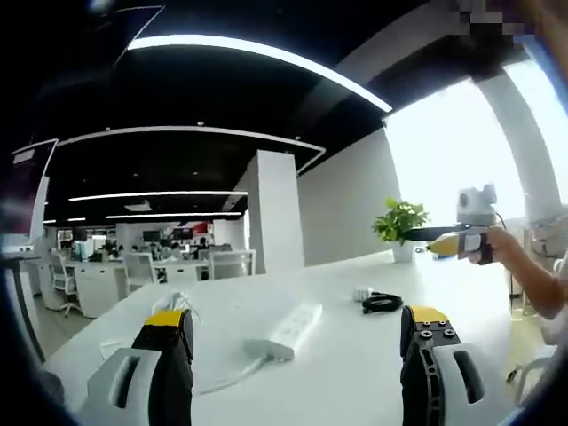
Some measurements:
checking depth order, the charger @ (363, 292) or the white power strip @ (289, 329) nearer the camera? the white power strip
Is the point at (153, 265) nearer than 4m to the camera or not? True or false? true
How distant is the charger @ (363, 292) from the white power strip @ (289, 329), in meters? 0.23m
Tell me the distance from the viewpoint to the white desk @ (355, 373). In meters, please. 0.16m
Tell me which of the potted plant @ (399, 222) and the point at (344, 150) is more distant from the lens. the point at (344, 150)
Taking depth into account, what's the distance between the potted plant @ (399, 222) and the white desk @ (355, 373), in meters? 0.88m
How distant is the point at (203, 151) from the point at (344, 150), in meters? 2.56m
